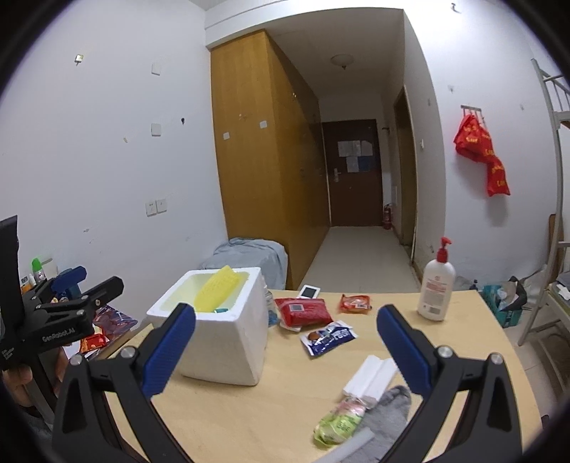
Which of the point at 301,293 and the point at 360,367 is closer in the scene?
the point at 360,367

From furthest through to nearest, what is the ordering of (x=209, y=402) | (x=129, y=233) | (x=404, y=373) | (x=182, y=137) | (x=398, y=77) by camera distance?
1. (x=398, y=77)
2. (x=182, y=137)
3. (x=129, y=233)
4. (x=209, y=402)
5. (x=404, y=373)

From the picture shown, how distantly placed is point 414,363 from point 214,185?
193.2 centimetres

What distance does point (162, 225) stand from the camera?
127.2 centimetres

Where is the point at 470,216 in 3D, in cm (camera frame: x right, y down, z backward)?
(135.6, -18.9, -117.2)

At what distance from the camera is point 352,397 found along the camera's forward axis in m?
0.251

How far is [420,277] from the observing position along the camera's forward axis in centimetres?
186.4

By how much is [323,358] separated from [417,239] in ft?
7.101

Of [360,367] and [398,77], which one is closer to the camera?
[360,367]

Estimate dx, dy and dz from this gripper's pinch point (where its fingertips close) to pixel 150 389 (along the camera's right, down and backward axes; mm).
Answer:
(-52, 19, 73)

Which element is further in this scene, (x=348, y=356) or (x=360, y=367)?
(x=348, y=356)

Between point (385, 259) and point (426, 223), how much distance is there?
87.2cm

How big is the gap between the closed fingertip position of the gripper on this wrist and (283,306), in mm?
365

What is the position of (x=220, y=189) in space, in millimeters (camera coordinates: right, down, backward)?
(-592, -479, -1881)

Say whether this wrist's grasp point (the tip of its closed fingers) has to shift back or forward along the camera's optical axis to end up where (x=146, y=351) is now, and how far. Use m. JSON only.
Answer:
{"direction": "back", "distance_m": 0.063}

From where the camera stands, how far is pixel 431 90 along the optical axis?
3.396 feet

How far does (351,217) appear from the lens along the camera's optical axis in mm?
4035

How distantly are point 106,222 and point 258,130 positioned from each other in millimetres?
1311

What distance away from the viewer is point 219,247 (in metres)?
1.875

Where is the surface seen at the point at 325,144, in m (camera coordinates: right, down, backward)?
(0.739, -1.841, -3.768)

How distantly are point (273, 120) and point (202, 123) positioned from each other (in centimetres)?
61.2

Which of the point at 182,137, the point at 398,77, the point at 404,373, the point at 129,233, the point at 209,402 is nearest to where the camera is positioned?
the point at 404,373

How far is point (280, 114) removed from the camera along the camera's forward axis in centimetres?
166.1

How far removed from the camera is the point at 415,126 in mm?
1635

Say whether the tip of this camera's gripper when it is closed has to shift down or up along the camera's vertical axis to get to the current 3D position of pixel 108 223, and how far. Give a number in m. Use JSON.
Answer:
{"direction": "up", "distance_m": 0.137}

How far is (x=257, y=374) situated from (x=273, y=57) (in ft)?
7.342

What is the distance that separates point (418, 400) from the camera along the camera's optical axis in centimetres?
23.2
